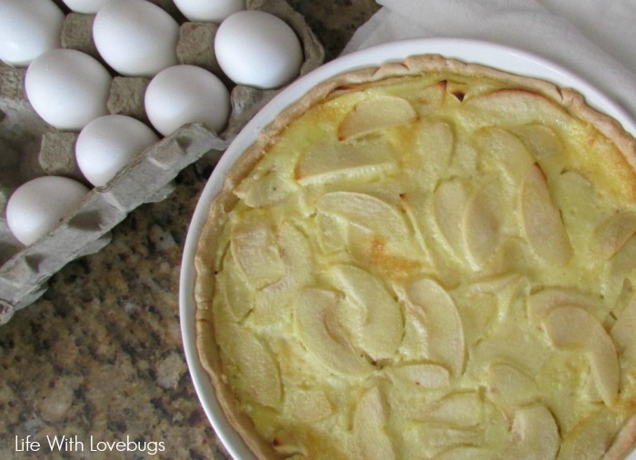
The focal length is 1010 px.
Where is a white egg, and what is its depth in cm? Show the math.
Pixel: (258, 49)
Edge pixels: (217, 31), (300, 67)
Apparent size = √((300 − 217)² + (67 − 31)²) = 90 px
Actual size ≈ 5.2 cm
Depth = focal length × actual size ÷ apparent size = 1010 × 5.2 ÷ 90 = 58.4 cm
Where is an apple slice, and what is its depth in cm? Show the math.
Pixel: (515, 107)
Edge pixels: (463, 104), (566, 113)
Apparent size = √((566 − 463)² + (113 − 104)²) = 103 px
Actual size ≈ 5.6 cm
Depth = focal length × actual size ÷ apparent size = 1010 × 5.6 ÷ 103 = 54.9 cm
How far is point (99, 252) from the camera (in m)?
0.65
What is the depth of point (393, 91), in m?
0.56
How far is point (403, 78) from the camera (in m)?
0.56
